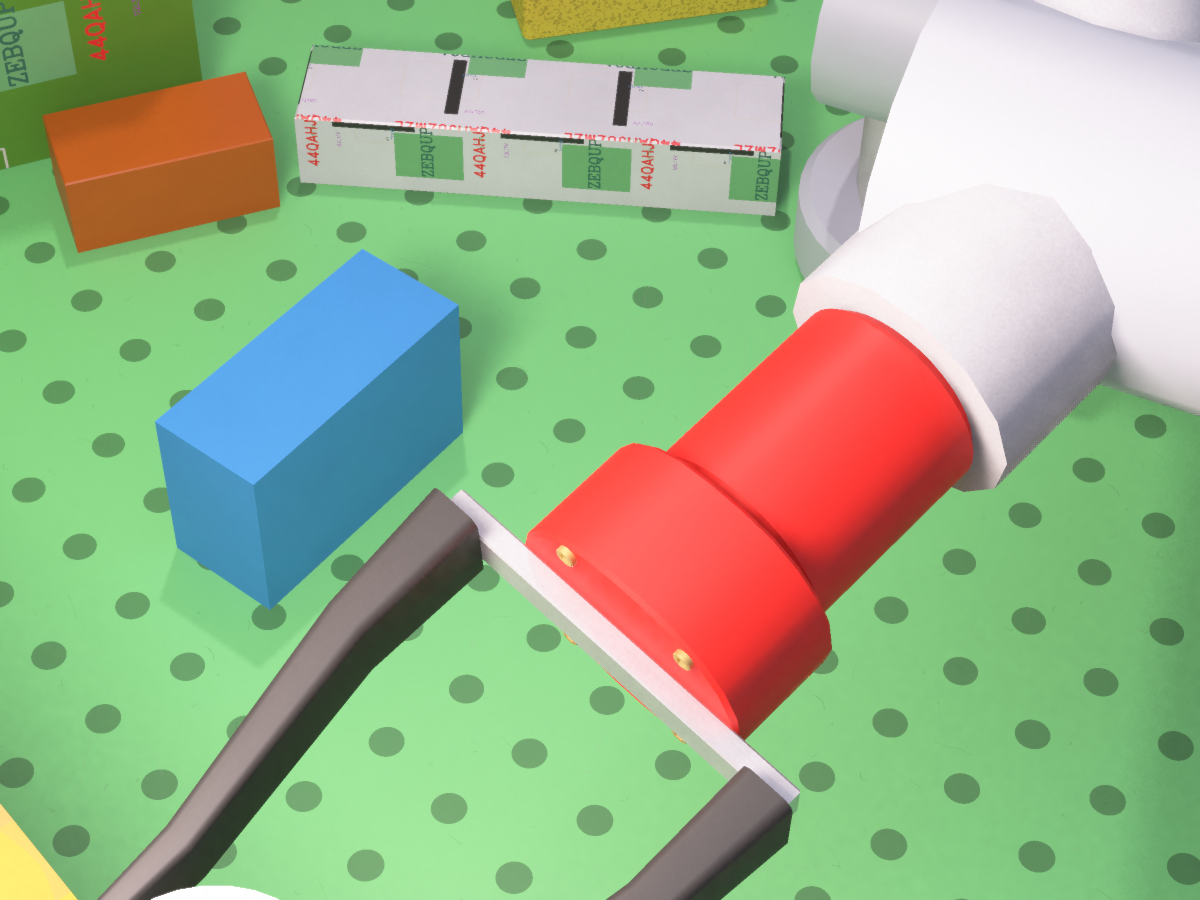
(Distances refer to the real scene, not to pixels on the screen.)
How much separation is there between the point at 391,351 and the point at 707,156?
0.630ft

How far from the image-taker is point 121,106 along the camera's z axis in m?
1.018

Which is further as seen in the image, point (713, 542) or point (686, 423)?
point (686, 423)

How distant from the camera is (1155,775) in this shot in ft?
2.822

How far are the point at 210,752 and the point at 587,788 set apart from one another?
0.427ft

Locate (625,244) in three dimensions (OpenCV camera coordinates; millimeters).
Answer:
(10, -84, 1025)

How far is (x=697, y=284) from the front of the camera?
3.317 feet

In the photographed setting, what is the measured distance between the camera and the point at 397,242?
1024mm

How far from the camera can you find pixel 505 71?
103.8cm

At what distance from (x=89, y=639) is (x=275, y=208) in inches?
8.93

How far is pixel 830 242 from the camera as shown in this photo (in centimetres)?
98.1

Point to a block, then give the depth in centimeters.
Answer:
(162,161), 99.7 centimeters

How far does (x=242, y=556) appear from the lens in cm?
88.7

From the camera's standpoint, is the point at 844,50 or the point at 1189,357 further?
the point at 844,50

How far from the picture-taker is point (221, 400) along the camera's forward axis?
2.860 feet

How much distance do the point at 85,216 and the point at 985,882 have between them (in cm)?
44.4

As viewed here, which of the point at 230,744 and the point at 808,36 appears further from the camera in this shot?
the point at 808,36

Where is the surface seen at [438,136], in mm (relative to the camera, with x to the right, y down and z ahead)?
(-66, -128, 1019)
